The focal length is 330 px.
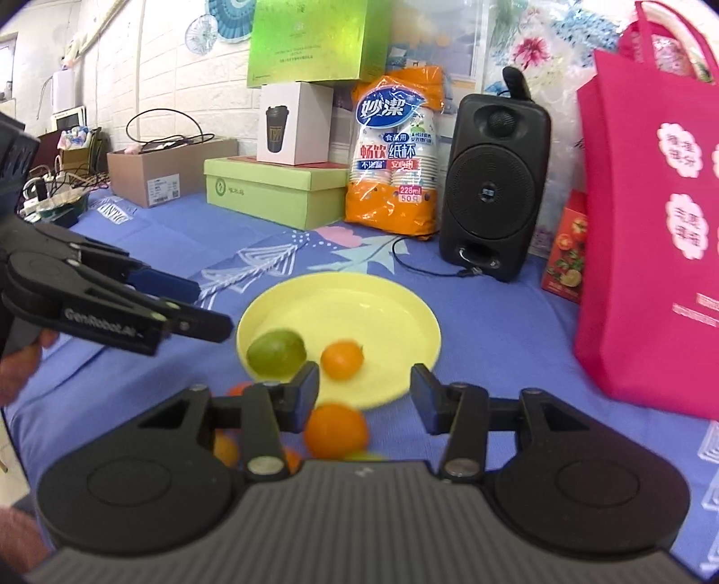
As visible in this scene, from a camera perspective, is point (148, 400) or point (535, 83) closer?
point (148, 400)

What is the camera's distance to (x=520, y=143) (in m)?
0.326

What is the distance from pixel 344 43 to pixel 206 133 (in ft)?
1.790

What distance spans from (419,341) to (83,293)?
0.260m

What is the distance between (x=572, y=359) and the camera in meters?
0.280

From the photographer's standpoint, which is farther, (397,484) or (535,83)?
(535,83)

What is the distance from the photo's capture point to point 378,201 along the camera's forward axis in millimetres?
487

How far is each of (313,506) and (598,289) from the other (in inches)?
12.30

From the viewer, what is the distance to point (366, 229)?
51.6 centimetres

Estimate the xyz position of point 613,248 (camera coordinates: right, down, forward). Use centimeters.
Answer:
(22.2, -3.5, 23.3)

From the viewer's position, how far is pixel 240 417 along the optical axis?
3.34 inches

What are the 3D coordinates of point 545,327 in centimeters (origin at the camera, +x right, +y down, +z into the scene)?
(19.7, 4.3, 32.1)

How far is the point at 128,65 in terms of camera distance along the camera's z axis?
856 mm

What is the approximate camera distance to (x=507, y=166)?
343mm

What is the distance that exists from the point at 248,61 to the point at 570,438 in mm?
714

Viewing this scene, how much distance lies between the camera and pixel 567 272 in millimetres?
357

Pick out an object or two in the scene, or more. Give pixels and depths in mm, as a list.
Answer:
- cardboard box (166,173): 592 mm
- plate (360,297): 358 mm
- orange (336,431): 189 mm

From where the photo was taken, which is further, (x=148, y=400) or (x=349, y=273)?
(x=349, y=273)
